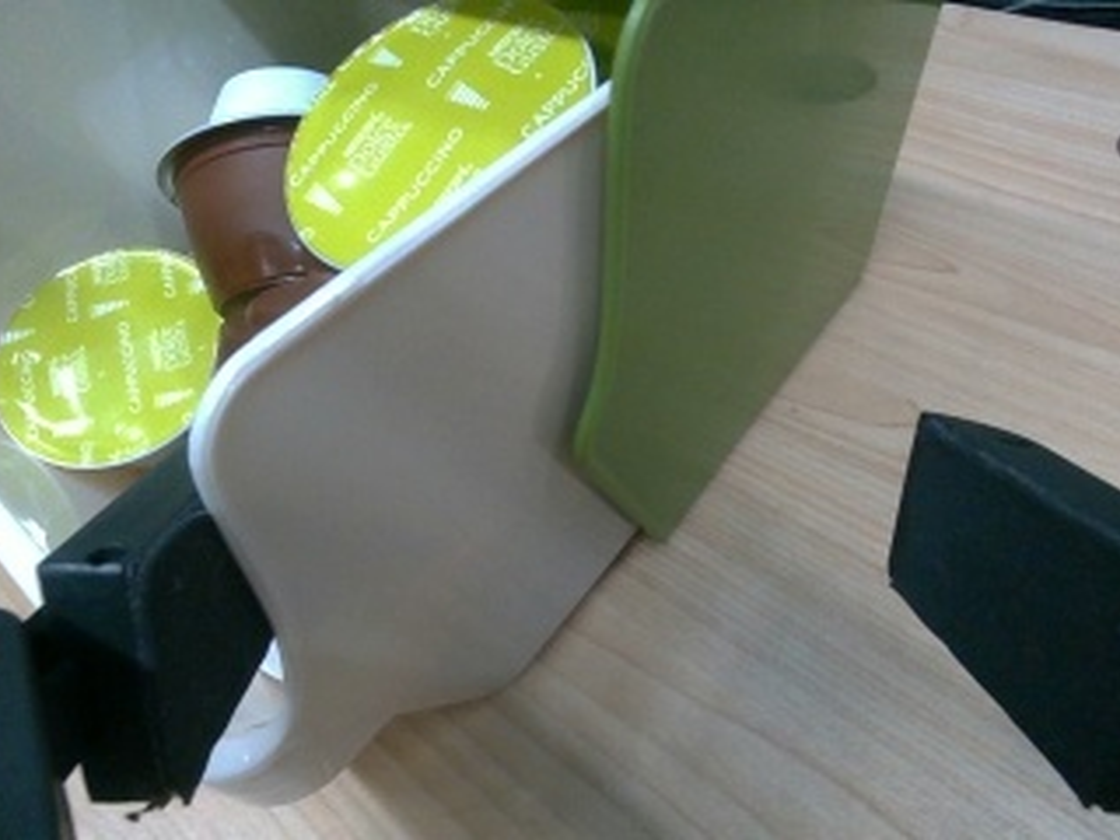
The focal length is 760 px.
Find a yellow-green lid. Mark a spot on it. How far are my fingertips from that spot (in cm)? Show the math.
Where the fingertips would meet: at (579, 478), depth ≈ 11.2 cm
Yellow-green lid: at (106, 351), depth ≈ 16.7 cm
Forward = object depth - fingertip depth = 16.7 - 11.2 = 5.5 cm
Right of the fingertips ≈ -10.0 cm
Down from the fingertips ≈ -2.4 cm
Straight-line distance = sqrt(forward^2 + right^2 + down^2) = sqrt(5.5^2 + (-10.0)^2 + (-2.4)^2) = 11.7 cm
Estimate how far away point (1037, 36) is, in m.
0.32
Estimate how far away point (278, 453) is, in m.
0.07
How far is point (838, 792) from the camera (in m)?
0.14
